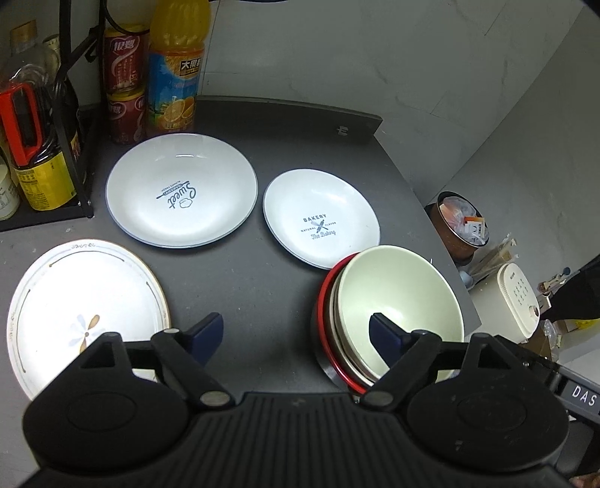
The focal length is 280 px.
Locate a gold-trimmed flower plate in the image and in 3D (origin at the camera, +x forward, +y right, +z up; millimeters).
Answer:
(82, 315), at (220, -223, -65)

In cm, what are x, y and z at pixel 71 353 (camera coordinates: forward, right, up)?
(19.7, -22.7, -10.0)

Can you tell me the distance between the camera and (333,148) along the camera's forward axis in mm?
514

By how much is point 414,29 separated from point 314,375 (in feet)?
1.977

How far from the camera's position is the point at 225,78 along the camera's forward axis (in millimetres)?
391

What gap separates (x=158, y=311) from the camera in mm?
236

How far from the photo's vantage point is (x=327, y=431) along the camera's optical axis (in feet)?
0.161

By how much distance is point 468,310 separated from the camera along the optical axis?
0.415m

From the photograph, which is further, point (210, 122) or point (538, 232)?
point (538, 232)

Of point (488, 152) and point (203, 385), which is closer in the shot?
point (203, 385)

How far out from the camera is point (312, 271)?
0.353m

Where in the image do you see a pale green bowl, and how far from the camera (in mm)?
(397, 300), 306 mm

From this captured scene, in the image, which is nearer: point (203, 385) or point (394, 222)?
point (203, 385)

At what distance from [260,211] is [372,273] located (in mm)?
174

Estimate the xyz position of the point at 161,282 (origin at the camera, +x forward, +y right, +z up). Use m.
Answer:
(0.280, -0.149, -0.032)

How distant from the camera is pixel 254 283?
1.041 ft

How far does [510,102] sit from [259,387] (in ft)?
3.380

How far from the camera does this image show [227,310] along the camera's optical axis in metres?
0.290

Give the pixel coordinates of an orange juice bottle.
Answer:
(174, 71)

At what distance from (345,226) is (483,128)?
28.97 inches
